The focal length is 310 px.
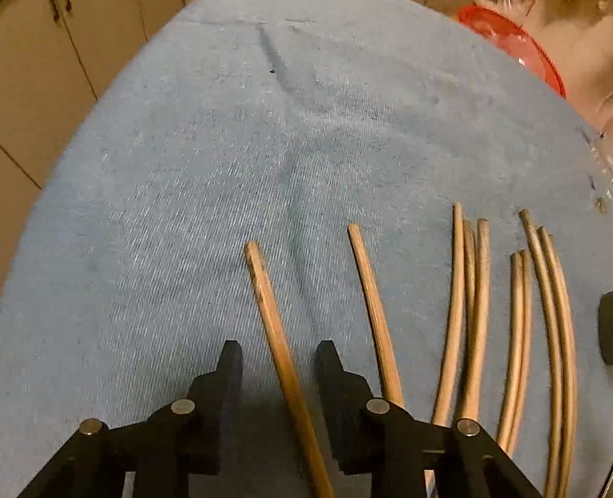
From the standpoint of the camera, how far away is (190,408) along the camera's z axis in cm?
7.2

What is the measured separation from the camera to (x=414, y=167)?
0.574ft

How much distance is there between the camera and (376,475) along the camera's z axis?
59 millimetres

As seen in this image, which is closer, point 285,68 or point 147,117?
point 147,117

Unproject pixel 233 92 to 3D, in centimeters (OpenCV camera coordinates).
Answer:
(-4.3, -9.8, 16.9)

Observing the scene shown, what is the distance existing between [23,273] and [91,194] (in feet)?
0.19

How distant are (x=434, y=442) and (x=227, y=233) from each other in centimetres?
11.7

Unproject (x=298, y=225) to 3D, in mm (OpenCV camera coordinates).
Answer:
(-4, -11, 145)

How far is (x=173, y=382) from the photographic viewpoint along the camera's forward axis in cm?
10.9

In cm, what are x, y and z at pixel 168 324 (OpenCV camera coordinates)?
(-5.8, 3.2, 11.7)

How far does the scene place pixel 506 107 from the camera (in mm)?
244

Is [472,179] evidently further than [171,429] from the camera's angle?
Yes

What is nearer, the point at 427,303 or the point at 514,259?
the point at 427,303

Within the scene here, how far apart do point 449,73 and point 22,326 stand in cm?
37.3

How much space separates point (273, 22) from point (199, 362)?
263 millimetres

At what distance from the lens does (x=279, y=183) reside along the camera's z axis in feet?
0.50

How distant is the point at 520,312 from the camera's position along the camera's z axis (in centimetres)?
15.4

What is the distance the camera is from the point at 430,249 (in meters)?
0.16

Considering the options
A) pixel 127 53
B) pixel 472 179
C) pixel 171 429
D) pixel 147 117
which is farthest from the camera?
pixel 127 53

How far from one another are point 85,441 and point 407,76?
28.9 centimetres

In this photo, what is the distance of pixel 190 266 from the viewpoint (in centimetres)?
12.8

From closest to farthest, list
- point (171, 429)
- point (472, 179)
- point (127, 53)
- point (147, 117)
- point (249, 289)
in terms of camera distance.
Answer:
point (171, 429) → point (249, 289) → point (147, 117) → point (472, 179) → point (127, 53)

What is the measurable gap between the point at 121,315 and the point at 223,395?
0.218 ft
